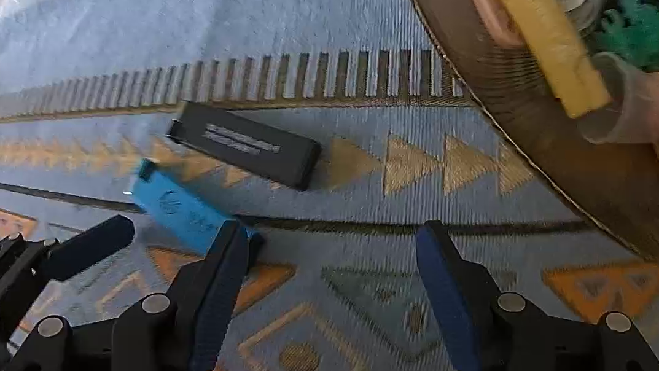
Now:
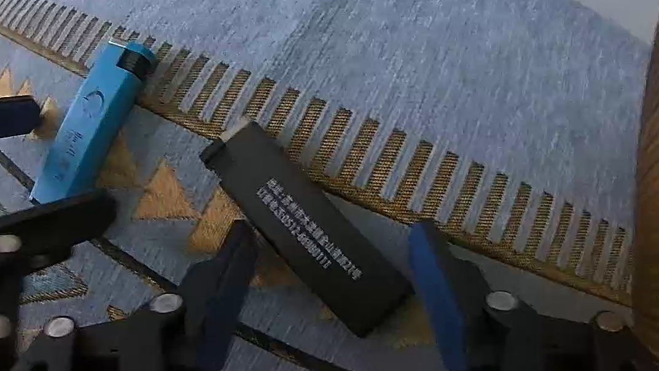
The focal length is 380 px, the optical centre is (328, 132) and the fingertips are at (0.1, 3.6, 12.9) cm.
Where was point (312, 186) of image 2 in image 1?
[238, 106]
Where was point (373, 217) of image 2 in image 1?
[283, 112]
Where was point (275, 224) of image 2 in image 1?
[219, 147]
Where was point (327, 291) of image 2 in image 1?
[266, 169]
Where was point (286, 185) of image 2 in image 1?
[218, 122]
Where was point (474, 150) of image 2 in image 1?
[339, 44]
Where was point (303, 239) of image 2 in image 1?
[238, 146]
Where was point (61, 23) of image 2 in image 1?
[64, 92]
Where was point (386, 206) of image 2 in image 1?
[289, 102]
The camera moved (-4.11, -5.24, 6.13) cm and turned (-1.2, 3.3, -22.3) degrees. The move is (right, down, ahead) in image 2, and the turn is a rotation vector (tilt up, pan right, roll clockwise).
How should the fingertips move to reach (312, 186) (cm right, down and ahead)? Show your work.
Match in image 1: (238, 106)
Lens distortion: small
Without the rotation = (238, 106) rotated by (1.2, -3.3, 22.3) degrees = (233, 61)
Parallax in y = 61 - 186 = -125 px
Pixels from centre = 61 - 132 = -71 px
Depth = (focal length * move down - pixels from centre * move ahead) / parallax = (380 * (-5.24) - (-71) * 6.13) / (-125) = (-1991.2 - (-435.23)) / (-125) = -1555.97 / (-125) = 12.4 cm
Right of the camera = (x - centre x) * depth / focal length = (312 - 328) * 12.4 / 380 = -0.5 cm
Down from the camera = (y - centre y) * depth / focal length = (186 - 132) * 12.4 / 380 = 1.8 cm
From the fingertips = (right, down, depth) - fingertips = (-0.5, 1.8, 12.4) - (0.1, 3.6, 12.9) = (-0.6, -1.8, -0.5) cm
Would the fingertips close on that exact spot? no
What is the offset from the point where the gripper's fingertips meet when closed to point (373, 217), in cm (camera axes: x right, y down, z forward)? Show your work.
Match in image 1: (283, 112)
Lens distortion: small
Without the rotation = (283, 112) rotated by (1.2, -3.3, 22.3) degrees = (274, 84)
Parallax in y = 84 - 217 = -133 px
Pixels from centre = 84 - 132 = -48 px
Depth = (focal length * move down - pixels from centre * move ahead) / parallax = (380 * (-5.24) - (-48) * 6.13) / (-133) = (-1991.2 - (-294.24)) / (-133) = -1696.96 / (-133) = 12.8 cm
Right of the camera = (x - centre x) * depth / focal length = (373 - 328) * 12.8 / 380 = 1.5 cm
Down from the camera = (y - centre y) * depth / focal length = (217 - 132) * 12.8 / 380 = 2.9 cm
From the fingertips = (right, down, depth) - fingertips = (1.5, 2.9, 12.8) - (0.1, 3.6, 12.9) = (1.4, -0.7, -0.1) cm
Would the fingertips close on that exact spot? yes
